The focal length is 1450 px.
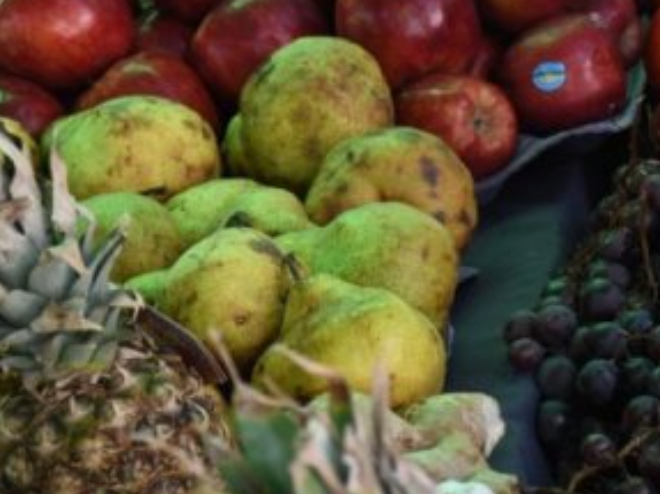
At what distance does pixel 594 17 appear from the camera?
248cm

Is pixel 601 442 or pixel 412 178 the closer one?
pixel 601 442

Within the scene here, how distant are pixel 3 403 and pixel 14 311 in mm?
134

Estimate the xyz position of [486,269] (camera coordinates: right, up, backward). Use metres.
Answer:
(0.24, -0.04, -2.27)

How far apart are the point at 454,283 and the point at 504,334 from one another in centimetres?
10

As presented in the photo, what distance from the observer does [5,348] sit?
145 cm

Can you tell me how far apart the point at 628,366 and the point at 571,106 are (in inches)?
28.1

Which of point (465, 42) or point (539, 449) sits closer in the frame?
point (539, 449)

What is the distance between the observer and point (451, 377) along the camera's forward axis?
2.02 meters

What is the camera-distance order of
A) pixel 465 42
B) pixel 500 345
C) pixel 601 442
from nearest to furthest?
pixel 601 442 → pixel 500 345 → pixel 465 42

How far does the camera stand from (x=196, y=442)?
1.50 meters

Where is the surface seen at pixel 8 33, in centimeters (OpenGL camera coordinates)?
(-53, 35, -236)

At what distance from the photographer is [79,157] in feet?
7.13

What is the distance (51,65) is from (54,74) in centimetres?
2

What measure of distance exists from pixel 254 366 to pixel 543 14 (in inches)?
37.2

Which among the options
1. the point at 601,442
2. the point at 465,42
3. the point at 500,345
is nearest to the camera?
the point at 601,442

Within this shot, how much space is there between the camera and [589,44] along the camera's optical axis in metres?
2.41

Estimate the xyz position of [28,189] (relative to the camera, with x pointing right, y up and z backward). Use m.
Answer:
(-0.29, 0.06, -1.39)

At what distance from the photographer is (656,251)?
2083mm

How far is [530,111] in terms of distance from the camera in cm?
243

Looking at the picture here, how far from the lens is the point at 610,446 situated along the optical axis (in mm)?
1704
